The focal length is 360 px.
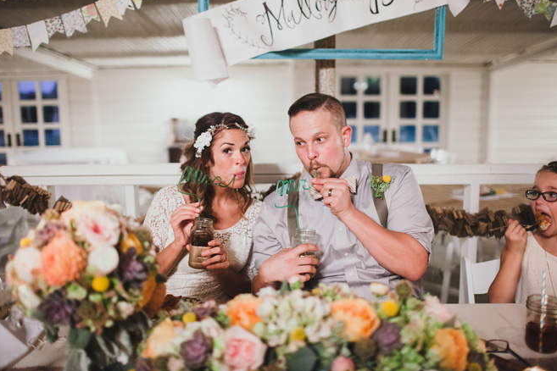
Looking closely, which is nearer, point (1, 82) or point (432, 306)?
point (432, 306)

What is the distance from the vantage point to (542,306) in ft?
3.57

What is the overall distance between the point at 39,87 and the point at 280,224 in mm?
8046

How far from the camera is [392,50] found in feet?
6.74

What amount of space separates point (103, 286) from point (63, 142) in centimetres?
828

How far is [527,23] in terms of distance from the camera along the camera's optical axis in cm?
472

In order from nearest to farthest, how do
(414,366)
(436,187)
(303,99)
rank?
(414,366) < (303,99) < (436,187)

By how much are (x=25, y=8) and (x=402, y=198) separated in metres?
3.30

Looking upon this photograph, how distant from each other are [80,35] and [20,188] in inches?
170

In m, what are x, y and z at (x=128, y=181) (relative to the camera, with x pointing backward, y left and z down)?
(-2.33, 0.96, -0.02)

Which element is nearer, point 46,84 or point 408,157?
point 408,157

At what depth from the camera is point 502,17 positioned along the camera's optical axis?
4387 mm

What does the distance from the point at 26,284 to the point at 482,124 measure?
8.54 m

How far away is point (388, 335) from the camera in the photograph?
0.76m

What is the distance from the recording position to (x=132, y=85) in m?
7.79

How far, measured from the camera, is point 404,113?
7.64 meters

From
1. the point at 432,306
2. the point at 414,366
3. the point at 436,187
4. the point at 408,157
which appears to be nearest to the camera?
the point at 414,366

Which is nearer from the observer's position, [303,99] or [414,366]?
[414,366]

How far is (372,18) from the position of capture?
1913 millimetres

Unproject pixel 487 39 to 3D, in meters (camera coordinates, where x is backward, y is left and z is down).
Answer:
(-5.65, -3.26, -2.29)

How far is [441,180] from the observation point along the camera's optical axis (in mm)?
2370

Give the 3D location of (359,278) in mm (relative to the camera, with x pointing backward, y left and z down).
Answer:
(-1672, -369, 424)

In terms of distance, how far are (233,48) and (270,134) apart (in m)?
5.84
